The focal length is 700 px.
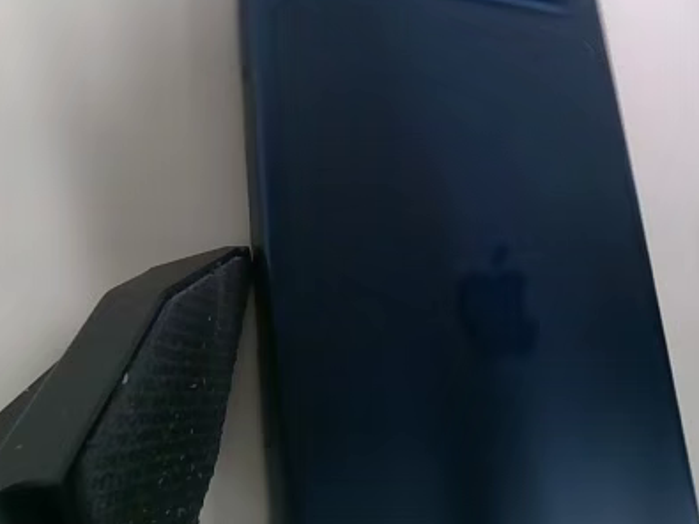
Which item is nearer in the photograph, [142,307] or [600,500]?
[142,307]

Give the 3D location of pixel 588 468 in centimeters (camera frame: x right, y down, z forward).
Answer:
(3.7, 3.2, 10.7)

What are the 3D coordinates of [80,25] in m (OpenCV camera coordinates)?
(-0.040, -0.036, 0.107)

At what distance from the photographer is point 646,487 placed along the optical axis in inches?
4.35

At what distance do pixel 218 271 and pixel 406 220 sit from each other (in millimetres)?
28

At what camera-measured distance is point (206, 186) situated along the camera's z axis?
111 millimetres

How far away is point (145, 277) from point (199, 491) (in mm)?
26

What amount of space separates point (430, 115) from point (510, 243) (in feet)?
0.076

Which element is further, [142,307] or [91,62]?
[91,62]

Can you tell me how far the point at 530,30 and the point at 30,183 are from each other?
82 mm

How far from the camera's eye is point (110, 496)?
6.5cm

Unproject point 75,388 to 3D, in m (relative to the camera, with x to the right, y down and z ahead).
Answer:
(-0.025, 0.011, 0.067)

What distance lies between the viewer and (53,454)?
6.1cm

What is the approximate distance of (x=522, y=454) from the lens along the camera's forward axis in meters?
0.103

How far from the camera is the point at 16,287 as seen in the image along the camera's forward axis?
0.098 metres

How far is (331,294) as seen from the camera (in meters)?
0.097

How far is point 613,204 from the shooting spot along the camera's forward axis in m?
0.118

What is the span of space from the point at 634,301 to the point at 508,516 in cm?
4.2

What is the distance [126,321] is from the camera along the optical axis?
0.075 m

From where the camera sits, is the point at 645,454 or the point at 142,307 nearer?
the point at 142,307
